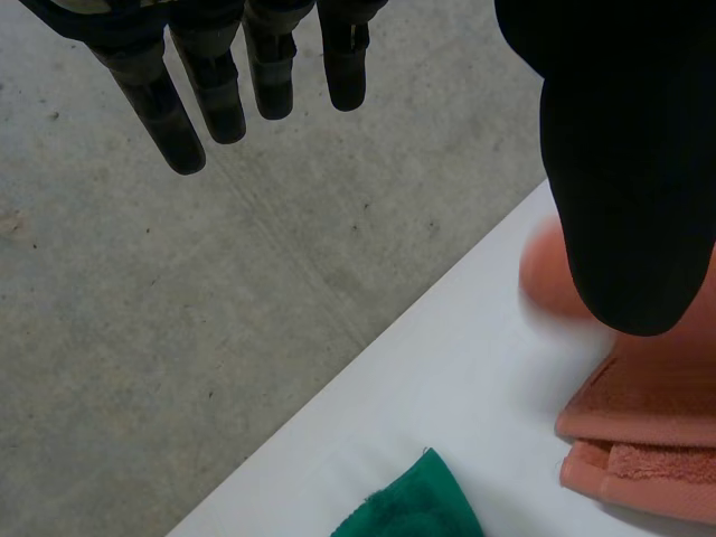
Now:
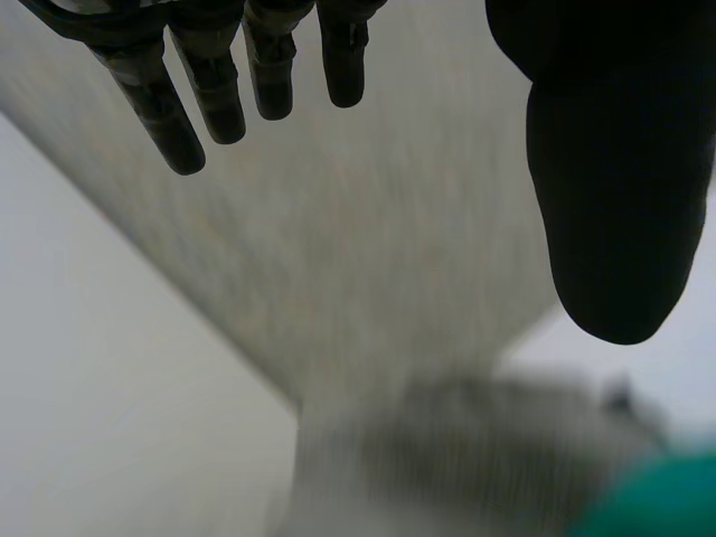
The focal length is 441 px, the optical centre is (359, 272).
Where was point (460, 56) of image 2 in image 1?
[154, 207]
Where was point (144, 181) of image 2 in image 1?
out of view
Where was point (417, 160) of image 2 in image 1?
[106, 299]
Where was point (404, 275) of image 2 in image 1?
[85, 418]
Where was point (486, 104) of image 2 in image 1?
[179, 251]
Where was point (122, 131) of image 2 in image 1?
out of view
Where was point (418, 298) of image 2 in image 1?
[102, 441]
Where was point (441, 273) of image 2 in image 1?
[129, 413]
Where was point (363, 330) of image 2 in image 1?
[27, 486]
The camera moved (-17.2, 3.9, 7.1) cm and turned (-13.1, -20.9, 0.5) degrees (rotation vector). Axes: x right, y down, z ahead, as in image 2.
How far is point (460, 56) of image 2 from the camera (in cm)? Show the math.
Same point in image 1: (154, 207)
Lens distortion: small
With the camera's turn undone = (154, 207) rotated by (13.1, 20.9, -0.5) degrees = (321, 110)
Shift in x = 321 − 460 = -139 px
Pixels from centre = 321 − 359 = -38 px
Depth = (focal length × move right − pixels from centre × move ahead) / shift = (441 × (-17.2) − (-38) × 7.1) / (-139) = (-7585.2 − (-269.8)) / (-139) = -7315.4 / (-139) = 52.6 cm
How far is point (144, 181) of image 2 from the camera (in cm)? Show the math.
Same point in image 1: out of view, so can't triangulate
Depth ≈ 53.5 cm
